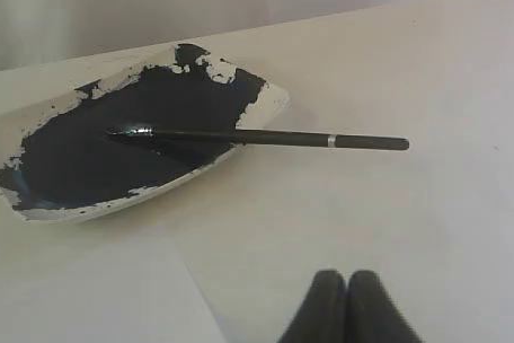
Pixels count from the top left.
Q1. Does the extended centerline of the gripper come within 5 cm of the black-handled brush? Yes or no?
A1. no

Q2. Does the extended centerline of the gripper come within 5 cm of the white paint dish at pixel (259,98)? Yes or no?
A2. no

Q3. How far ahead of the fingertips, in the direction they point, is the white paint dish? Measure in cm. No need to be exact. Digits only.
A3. 42

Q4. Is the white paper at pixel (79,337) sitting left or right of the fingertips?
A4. left

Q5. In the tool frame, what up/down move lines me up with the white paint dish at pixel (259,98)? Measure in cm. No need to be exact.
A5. 5 down

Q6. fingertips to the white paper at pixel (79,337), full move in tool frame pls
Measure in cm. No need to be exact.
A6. 15 left, 14 down, 18 forward

